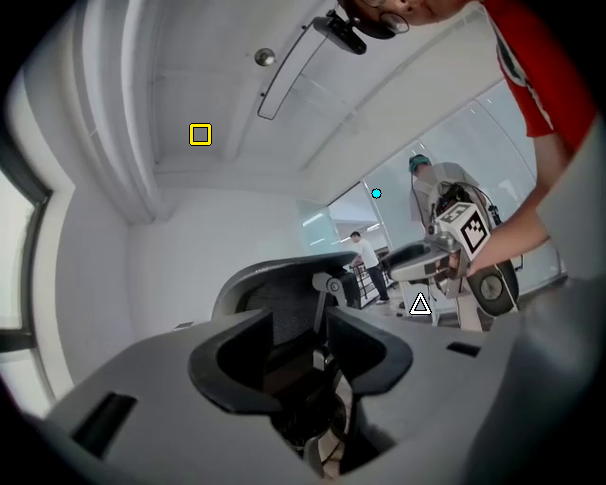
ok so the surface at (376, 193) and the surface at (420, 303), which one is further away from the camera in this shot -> the surface at (376, 193)
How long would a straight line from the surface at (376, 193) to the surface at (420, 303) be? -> 6.1 feet
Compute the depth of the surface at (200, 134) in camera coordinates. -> 4.8 feet
